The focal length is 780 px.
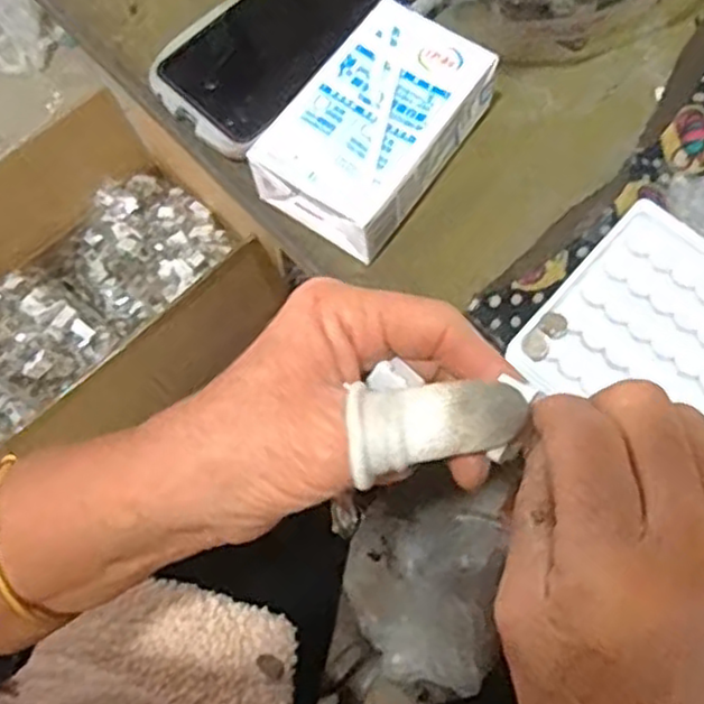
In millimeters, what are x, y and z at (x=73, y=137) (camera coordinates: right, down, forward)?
(-321, -249, 898)

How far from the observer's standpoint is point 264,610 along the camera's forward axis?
0.47 m

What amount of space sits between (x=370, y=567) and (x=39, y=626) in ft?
1.94

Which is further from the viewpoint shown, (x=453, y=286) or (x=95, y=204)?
(x=95, y=204)

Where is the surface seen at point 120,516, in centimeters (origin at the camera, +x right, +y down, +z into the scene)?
(-7.2, 5.1, 25.3)

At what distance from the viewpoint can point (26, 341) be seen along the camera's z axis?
34.83 inches

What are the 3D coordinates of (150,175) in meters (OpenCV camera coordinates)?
(-0.255, -0.226, 0.991)

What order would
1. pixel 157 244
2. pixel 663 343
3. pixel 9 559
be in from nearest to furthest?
pixel 9 559, pixel 663 343, pixel 157 244

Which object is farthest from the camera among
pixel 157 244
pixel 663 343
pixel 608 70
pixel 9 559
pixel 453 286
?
pixel 157 244

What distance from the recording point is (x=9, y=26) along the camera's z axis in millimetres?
1267

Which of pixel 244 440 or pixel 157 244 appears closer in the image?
pixel 244 440

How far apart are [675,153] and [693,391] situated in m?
0.12

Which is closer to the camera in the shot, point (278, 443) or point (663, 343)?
point (278, 443)

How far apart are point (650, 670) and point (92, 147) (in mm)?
885

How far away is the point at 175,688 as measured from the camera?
42.7cm

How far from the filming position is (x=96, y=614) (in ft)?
1.47

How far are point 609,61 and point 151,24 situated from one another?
246 mm

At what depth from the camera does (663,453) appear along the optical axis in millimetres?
206

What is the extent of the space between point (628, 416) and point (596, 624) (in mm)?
58

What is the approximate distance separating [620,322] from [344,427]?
14.4 cm

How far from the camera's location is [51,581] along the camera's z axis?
270 mm

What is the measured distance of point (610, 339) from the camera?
319 millimetres

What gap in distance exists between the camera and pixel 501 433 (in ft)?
0.80
